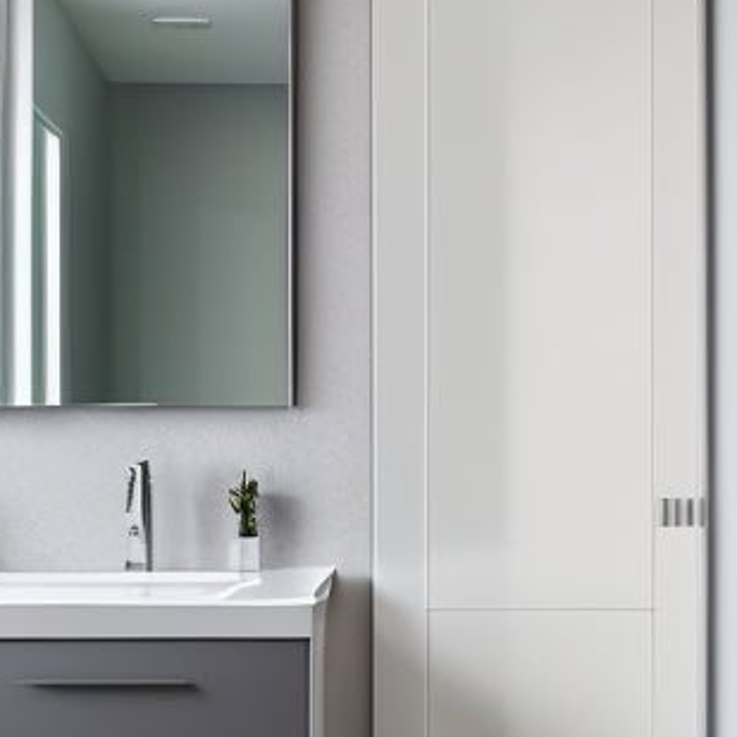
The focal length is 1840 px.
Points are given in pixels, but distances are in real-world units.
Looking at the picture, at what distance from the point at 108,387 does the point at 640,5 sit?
1185 mm

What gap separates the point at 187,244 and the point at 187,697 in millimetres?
897

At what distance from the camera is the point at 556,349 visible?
3.31 meters

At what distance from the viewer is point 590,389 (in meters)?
3.31

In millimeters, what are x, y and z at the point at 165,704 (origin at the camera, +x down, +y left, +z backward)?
(528, 318, -2886)

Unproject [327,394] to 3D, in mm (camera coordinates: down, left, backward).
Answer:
(49, 74, -3402)

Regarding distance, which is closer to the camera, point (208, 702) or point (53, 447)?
point (208, 702)

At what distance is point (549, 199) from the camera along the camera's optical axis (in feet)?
10.9

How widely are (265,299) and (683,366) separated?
769 millimetres

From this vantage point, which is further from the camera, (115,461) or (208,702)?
(115,461)

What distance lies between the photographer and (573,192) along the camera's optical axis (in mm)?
3317

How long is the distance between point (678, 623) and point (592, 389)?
0.45m

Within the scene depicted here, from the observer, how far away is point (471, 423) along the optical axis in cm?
331

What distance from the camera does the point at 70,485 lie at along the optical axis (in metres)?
3.41

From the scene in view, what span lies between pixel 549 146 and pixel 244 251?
588mm

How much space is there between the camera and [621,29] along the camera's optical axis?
3.32 m

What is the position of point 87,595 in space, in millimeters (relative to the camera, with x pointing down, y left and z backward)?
(377, 468, -3066)

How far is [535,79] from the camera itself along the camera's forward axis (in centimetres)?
332

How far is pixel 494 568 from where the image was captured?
3310mm

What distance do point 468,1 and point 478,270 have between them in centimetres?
49
